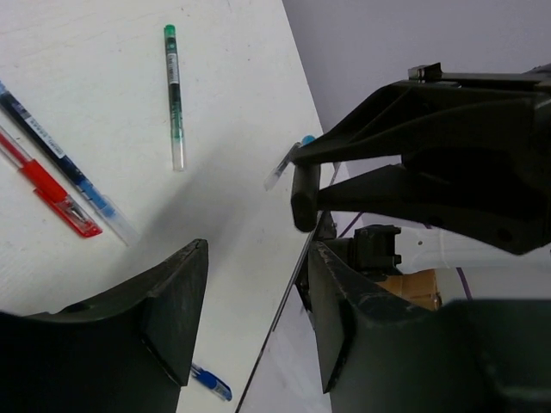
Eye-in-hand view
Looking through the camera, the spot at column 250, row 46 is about 0.470 m away.
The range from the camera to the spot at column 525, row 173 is 0.147 m.
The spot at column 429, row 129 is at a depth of 0.159 m.
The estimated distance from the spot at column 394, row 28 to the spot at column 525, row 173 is 0.564 m.
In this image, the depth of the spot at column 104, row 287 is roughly 0.253 m.
